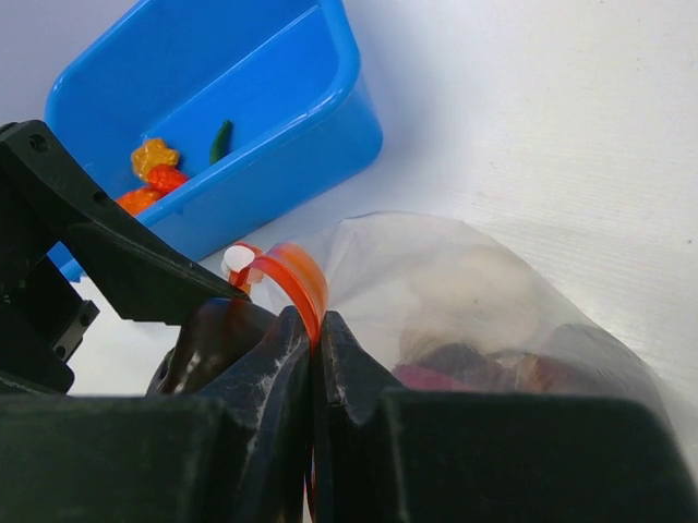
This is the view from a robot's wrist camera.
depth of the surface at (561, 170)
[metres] ~0.363 metres
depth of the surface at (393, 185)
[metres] ~0.431 metres
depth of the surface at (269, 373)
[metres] ~0.091 metres
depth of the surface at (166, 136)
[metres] ~0.628 metres
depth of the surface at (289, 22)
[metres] ~0.564 metres
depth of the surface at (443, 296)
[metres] ~0.369 metres
